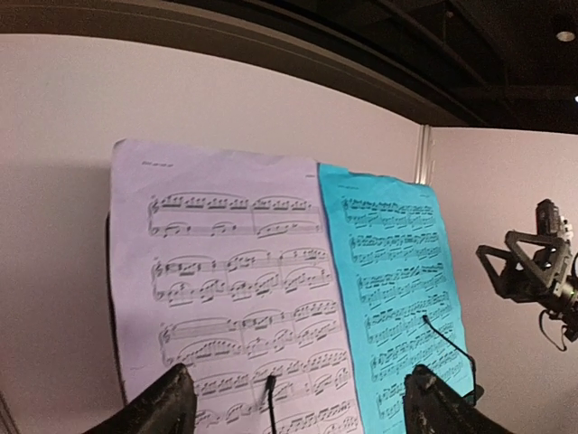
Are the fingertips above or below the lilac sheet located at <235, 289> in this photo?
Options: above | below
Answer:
below
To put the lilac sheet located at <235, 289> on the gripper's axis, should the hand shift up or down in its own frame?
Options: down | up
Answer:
down
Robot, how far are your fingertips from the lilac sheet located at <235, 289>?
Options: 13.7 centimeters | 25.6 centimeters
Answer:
13.7 centimeters
